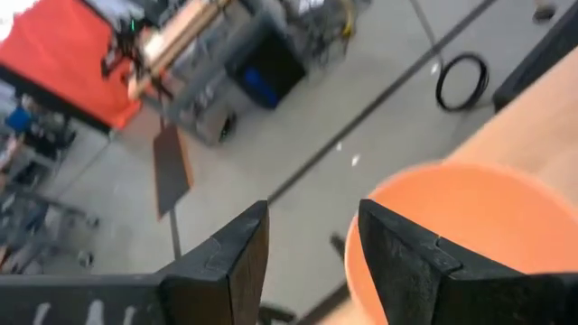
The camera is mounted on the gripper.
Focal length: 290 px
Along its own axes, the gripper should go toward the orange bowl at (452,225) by 11.8 cm to the right and 7.0 cm down.
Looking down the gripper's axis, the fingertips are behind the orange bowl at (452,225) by 10.7 cm.
